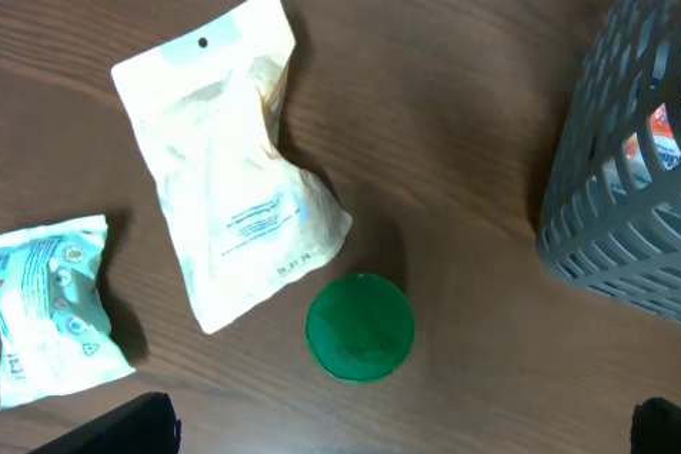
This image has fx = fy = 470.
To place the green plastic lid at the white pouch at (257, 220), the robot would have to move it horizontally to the left in the image.
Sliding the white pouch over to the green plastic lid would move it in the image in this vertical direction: down.
